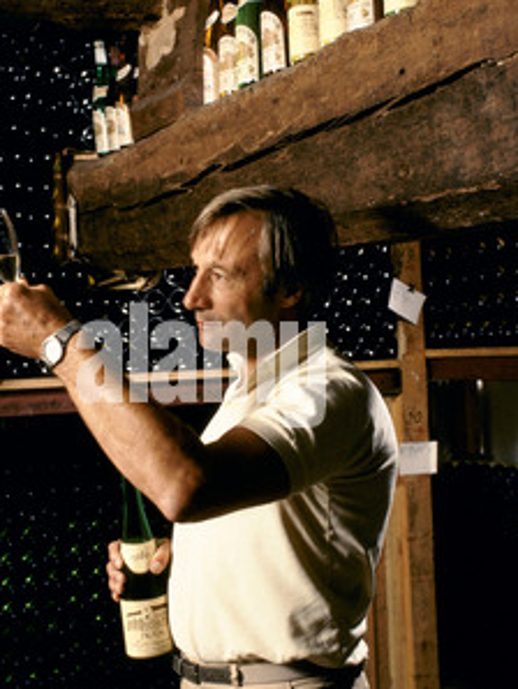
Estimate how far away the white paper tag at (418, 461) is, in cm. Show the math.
Edge pixels: (398, 458), (438, 458)
Actual size: about 18.3 cm
Apparent size = 438 - 398 = 40 px
Focal length: about 870 px
Depth = focal length * actual size / apparent size = 870 * 18.3 / 40 = 398.0 cm
